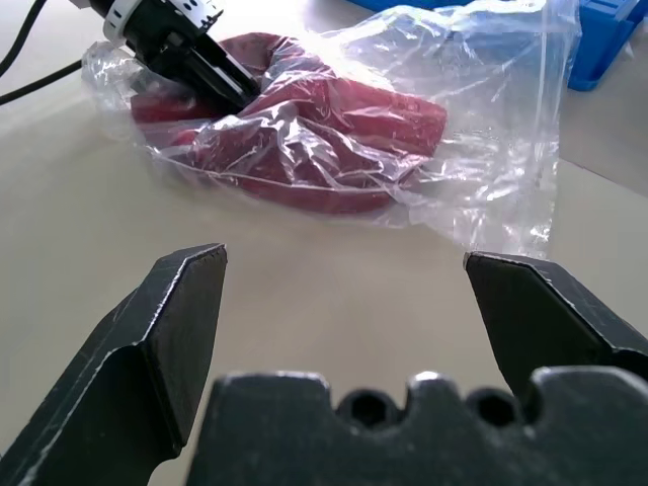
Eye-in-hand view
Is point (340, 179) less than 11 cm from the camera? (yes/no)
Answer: No.
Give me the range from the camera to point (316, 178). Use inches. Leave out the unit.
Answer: 9
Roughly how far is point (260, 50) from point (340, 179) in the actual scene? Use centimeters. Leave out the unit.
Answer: 14
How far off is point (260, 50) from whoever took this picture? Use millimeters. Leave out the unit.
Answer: 298
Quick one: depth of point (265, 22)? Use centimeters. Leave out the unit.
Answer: 40
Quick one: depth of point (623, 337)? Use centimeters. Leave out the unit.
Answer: 6
